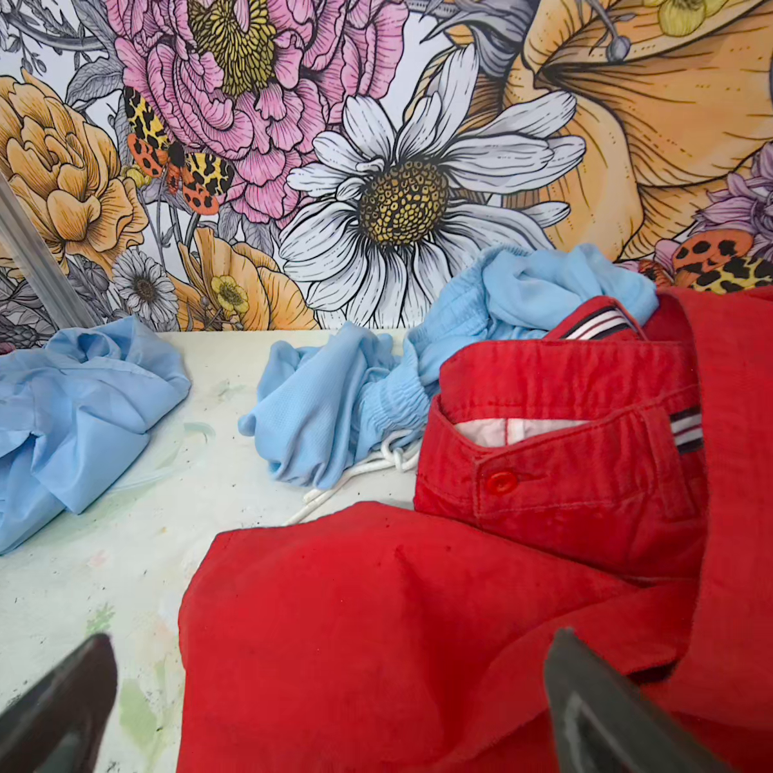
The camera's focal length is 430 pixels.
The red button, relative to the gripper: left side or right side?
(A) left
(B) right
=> B
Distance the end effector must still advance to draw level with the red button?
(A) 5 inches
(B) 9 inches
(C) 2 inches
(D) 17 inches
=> A
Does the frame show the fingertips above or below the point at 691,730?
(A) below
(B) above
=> B
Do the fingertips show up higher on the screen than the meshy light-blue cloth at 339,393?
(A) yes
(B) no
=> B
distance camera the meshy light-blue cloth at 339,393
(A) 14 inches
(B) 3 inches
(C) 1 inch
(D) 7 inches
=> A
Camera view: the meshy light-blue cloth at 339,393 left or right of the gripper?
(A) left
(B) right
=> B
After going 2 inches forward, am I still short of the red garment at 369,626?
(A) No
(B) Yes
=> B
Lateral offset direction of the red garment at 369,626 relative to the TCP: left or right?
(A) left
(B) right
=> B
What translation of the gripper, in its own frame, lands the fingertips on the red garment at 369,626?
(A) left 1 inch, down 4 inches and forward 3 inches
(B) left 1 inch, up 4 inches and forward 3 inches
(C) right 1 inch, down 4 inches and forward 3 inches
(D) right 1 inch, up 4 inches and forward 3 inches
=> C
